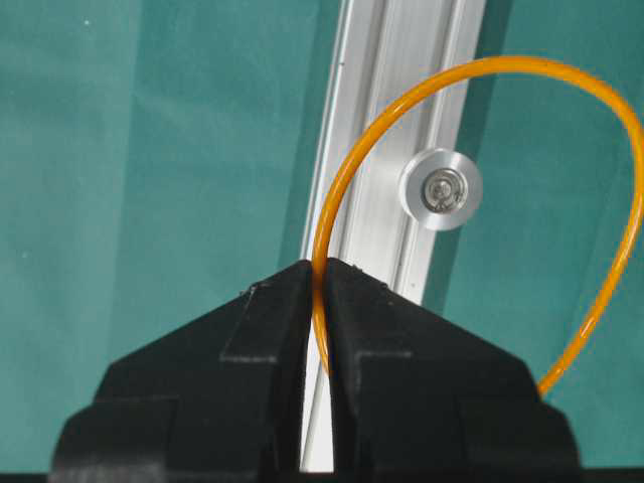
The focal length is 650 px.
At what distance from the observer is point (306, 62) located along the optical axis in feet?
0.998

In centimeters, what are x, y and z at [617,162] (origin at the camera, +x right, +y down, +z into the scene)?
(15.4, -4.5, 33.5)

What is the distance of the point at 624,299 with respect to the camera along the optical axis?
1.177ft

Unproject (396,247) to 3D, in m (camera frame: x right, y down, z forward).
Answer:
(0.037, -0.002, 0.306)

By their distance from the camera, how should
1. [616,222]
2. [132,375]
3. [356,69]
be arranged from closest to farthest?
[132,375]
[356,69]
[616,222]

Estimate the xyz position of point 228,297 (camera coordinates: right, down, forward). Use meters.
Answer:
(-0.045, 0.024, 0.332)

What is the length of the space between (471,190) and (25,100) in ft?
0.659

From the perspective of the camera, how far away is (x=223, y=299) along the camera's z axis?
13.08 inches

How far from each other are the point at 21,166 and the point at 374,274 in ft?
0.564

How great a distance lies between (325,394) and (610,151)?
19.0 cm

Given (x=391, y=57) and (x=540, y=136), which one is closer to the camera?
(x=391, y=57)

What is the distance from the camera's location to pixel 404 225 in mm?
303

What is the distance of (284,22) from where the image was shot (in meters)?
0.298

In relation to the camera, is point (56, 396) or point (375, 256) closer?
point (375, 256)

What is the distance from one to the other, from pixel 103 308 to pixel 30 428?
0.257 feet

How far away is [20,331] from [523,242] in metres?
0.260

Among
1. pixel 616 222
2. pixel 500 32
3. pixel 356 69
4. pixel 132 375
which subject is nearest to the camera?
pixel 132 375

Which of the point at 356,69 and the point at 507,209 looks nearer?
the point at 356,69

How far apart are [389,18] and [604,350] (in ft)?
0.727

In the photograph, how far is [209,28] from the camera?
29.5 cm

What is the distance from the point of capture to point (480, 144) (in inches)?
12.77

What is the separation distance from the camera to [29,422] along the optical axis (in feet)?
1.116

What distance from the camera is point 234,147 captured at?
1.021 ft
